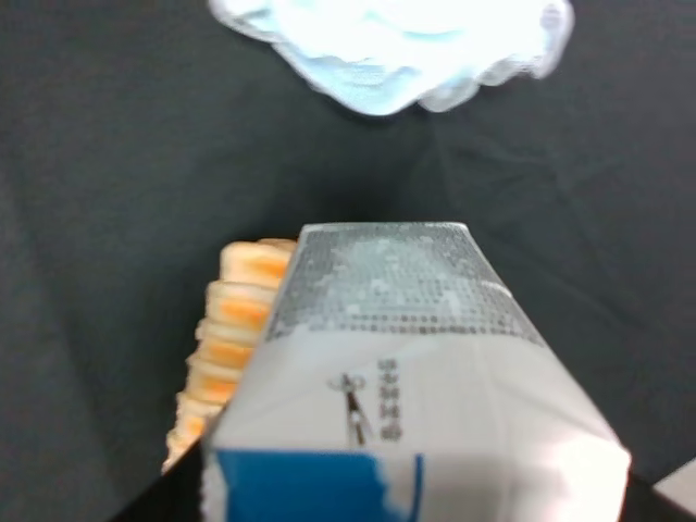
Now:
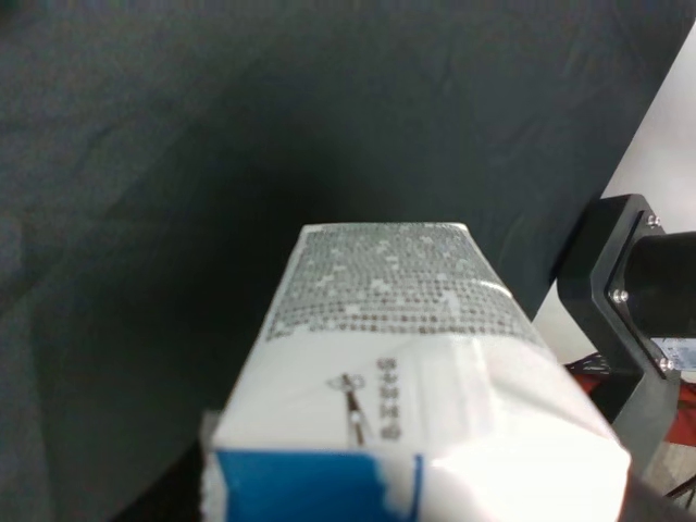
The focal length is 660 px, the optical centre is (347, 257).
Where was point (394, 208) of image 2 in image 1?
[656, 308]
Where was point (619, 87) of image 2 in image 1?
out of view
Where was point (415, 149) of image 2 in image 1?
[685, 270]
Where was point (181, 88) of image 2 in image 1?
[562, 168]
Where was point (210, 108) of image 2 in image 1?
[573, 187]
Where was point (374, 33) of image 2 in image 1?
[688, 174]
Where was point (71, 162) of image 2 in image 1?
[488, 192]
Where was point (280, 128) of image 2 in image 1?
[607, 218]
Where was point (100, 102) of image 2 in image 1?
[517, 160]
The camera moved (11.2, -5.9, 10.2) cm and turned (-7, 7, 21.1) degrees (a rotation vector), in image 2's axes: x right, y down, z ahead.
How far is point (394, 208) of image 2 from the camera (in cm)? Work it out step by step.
Match in image 1: (656, 308)
Lens distortion: small
Without the rotation = (656, 308) rotated by (7, -7, -21.1) degrees = (549, 133)
Shift in x = 549 - 394 = 155 px
Pixels from centre = 549 - 347 = 202 px
Depth = (focal length × move right - pixels from centre × move ahead) / shift = (660 × 11.2 - 202 × 10.2) / 155 = (7392 - 2060.4) / 155 = 5331.6 / 155 = 34.4 cm
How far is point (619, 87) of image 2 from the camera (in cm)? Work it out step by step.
Match in image 1: out of view, so can't triangulate
Depth by eye ≈ 49.0 cm
